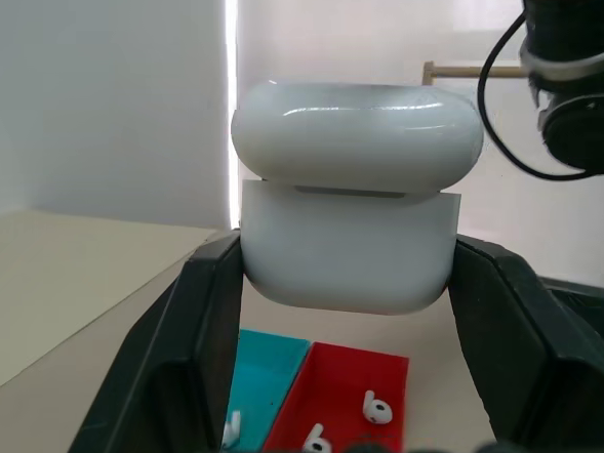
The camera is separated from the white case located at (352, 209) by 3 in.
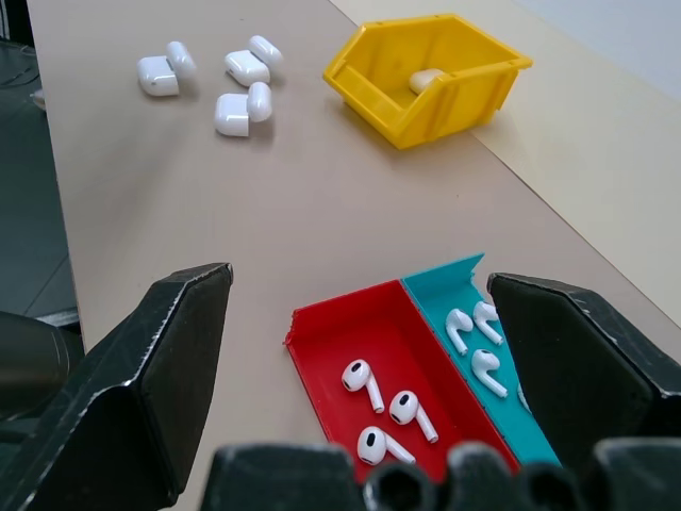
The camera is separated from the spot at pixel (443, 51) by 19 in.
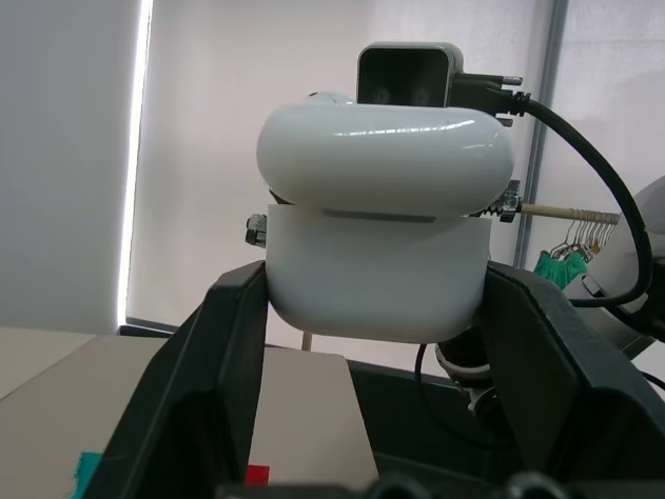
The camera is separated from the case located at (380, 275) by 4 in.
